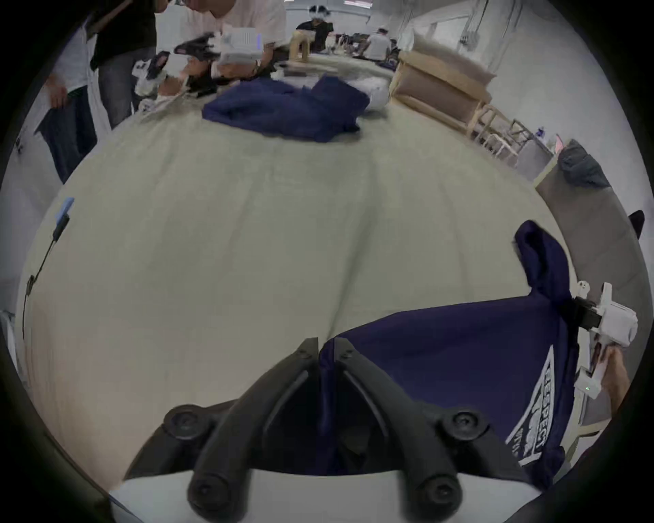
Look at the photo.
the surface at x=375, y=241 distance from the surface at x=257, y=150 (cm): 21.7
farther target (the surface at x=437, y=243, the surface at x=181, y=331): surface at x=437, y=243
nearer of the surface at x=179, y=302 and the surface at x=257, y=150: surface at x=179, y=302
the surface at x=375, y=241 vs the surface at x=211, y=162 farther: surface at x=211, y=162
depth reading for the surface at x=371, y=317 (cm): 15.6
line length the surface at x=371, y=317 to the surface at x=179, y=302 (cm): 17.0
